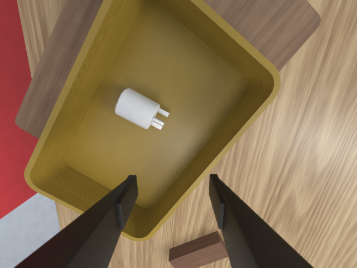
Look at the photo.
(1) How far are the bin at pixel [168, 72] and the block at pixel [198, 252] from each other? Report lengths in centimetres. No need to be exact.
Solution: 33 centimetres
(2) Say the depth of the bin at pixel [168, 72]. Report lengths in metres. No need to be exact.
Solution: 0.20 metres
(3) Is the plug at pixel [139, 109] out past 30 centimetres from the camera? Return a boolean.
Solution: false
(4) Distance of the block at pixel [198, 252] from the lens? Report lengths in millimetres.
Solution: 273 millimetres
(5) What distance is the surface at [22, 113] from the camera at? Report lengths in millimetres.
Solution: 219 millimetres
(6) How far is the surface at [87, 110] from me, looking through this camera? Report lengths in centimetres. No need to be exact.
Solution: 21 centimetres
